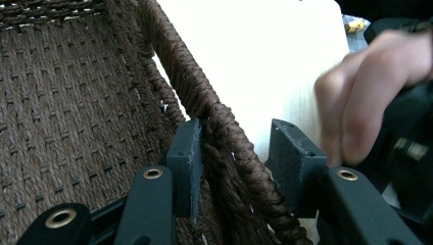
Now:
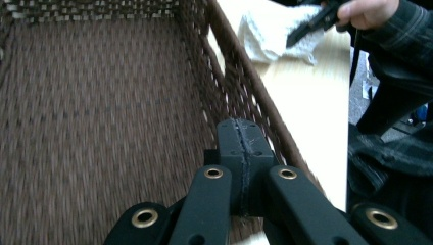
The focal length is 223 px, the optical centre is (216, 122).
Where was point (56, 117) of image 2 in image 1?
out of view
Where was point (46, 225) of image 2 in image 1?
out of view
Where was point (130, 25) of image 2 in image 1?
[27, 41]
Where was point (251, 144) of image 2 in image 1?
on the gripper
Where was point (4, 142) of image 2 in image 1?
out of view
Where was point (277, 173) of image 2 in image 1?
on the gripper
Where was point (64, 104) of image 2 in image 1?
out of view
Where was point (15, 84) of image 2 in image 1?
out of view
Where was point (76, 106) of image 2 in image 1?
out of view
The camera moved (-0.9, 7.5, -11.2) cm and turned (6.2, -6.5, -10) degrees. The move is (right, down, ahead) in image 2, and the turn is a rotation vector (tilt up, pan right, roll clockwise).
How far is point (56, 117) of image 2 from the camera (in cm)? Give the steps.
In image 1: out of view, so can't triangulate
Estimated depth ≈ 26.1 cm
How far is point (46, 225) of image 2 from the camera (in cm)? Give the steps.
In image 1: out of view, so can't triangulate
Estimated depth ≈ 20.3 cm
